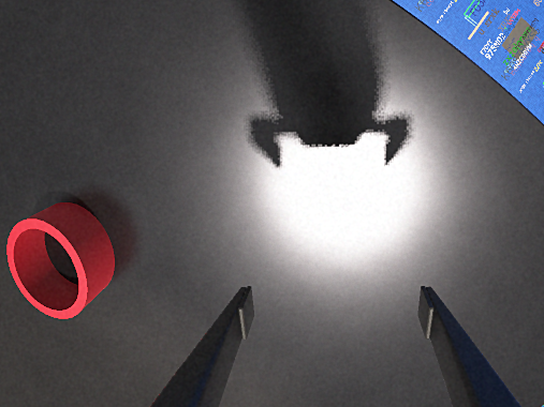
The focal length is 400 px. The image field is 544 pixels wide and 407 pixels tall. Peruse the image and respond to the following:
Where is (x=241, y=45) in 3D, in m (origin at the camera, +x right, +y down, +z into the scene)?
(-0.024, -0.114, 0.273)

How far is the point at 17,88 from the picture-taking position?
31.1cm

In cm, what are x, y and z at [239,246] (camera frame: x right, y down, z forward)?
(-2.6, 3.5, 31.7)

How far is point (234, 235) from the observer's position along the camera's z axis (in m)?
0.315

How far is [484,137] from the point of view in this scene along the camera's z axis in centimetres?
26.2

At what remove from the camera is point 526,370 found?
12.26 inches

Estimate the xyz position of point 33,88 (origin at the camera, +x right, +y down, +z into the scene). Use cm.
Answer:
(-21.9, -10.3, 30.8)

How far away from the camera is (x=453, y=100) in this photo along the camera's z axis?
25.9cm

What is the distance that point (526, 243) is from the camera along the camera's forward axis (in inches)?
10.95

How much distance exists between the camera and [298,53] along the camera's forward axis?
0.268 meters

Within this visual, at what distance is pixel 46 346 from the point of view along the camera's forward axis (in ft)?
1.296

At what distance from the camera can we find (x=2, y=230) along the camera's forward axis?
0.359 meters
